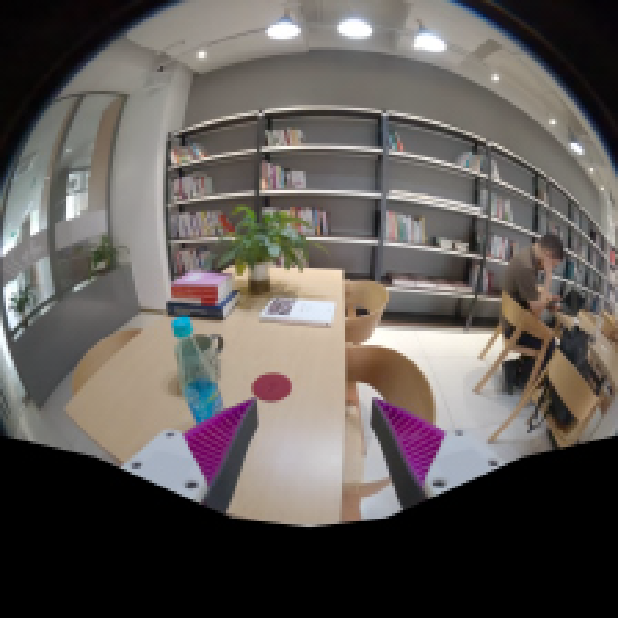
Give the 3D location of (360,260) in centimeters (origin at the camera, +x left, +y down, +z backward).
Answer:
(-51.0, -48.4, -239.2)

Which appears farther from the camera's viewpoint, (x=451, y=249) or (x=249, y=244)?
(x=451, y=249)

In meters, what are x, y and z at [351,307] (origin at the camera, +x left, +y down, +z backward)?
(-0.231, -0.004, -1.323)

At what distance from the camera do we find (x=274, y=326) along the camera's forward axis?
2.488ft

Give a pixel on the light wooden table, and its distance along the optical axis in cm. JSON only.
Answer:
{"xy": [304, 456], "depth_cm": 34.8}

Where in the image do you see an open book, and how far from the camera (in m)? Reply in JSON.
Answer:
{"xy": [299, 310], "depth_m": 0.826}

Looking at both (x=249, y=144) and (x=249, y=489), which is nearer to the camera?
(x=249, y=489)

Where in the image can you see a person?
[542,288]

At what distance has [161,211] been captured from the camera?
2.007m

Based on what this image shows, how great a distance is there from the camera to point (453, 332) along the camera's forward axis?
7.171 ft

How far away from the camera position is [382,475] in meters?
0.889

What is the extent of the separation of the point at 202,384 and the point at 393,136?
7.568 ft

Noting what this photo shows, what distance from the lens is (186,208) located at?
2.281m

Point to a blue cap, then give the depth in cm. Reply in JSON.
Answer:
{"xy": [180, 329], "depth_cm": 29.5}

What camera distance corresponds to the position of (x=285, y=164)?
2.027m

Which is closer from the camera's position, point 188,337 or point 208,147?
point 188,337

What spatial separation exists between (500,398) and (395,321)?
1.327 metres

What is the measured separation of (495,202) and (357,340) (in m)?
2.268

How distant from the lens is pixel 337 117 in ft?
5.793

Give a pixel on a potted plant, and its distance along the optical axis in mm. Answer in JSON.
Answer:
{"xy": [263, 244], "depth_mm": 823}

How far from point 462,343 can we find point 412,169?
1.759 metres

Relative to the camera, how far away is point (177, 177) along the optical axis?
2.081 m
